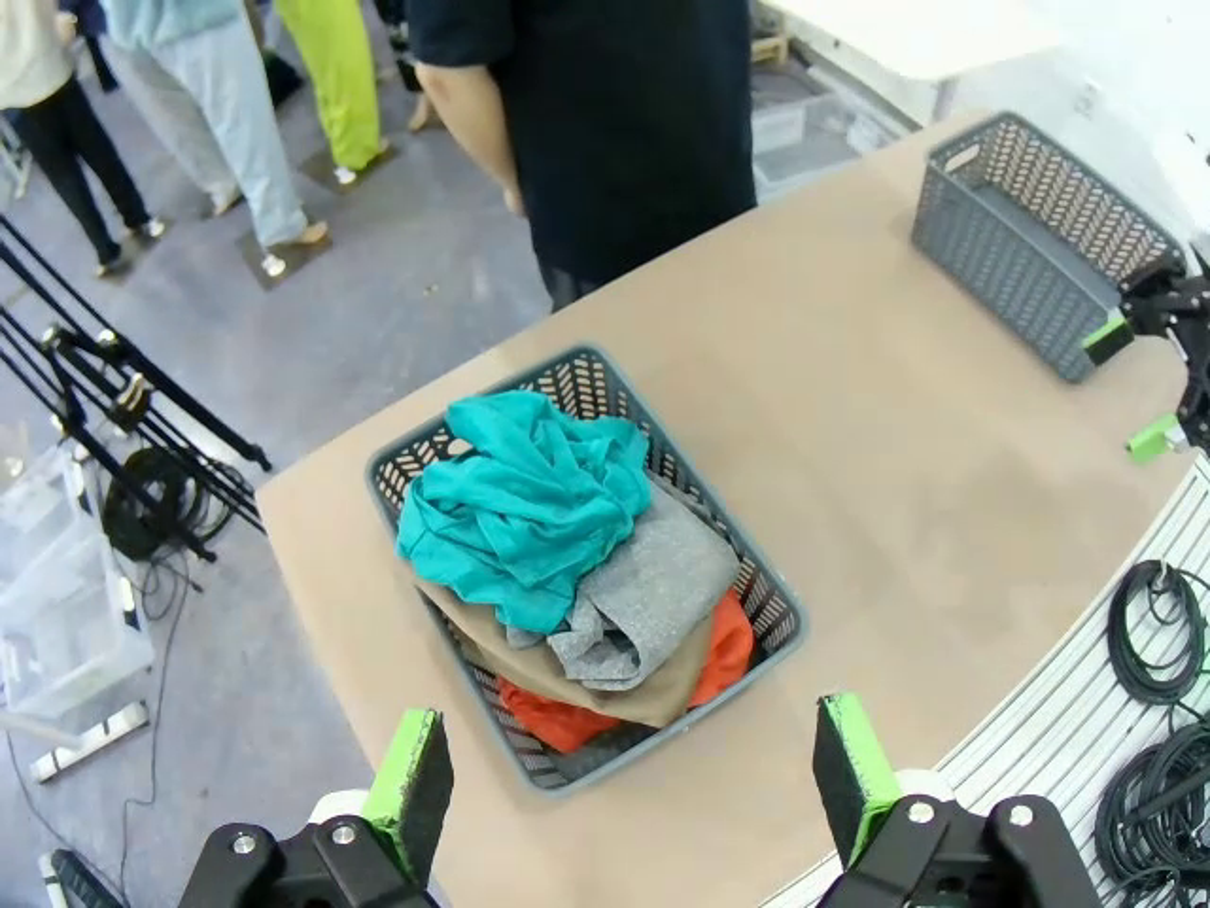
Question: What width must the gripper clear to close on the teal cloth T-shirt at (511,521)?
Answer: approximately 4.6 inches

